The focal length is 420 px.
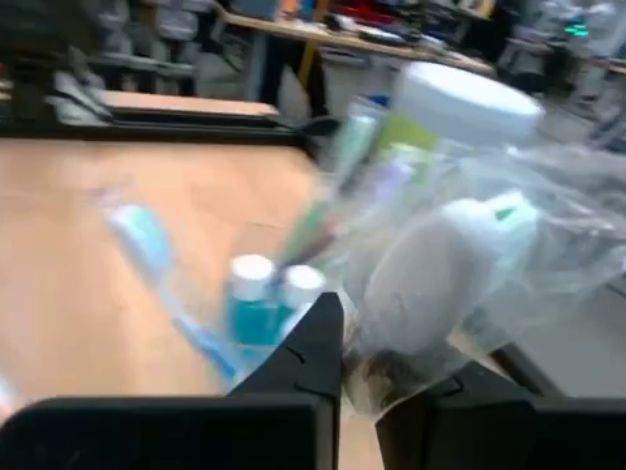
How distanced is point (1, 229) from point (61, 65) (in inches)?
8.80

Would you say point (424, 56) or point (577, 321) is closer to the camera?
point (577, 321)

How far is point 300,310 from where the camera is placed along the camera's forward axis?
26.1 cm

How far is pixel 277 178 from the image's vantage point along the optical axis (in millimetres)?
576

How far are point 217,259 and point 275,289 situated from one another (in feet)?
0.506

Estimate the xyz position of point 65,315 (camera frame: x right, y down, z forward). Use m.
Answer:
(-0.185, 0.060, 0.310)

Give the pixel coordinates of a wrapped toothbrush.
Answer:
(450, 261)

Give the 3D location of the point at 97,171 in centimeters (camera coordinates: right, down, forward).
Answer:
(-24.6, -7.2, 47.5)

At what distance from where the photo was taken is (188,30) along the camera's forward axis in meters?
1.925

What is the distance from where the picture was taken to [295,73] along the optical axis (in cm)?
265.4

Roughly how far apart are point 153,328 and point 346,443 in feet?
0.544

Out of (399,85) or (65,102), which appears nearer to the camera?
(399,85)

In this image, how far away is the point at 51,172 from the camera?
452 mm

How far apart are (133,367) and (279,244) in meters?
0.203

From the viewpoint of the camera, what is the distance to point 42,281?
33.0cm

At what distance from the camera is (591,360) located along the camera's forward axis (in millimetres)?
1762

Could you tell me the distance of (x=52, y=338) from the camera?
0.292 meters

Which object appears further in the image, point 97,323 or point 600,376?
point 600,376
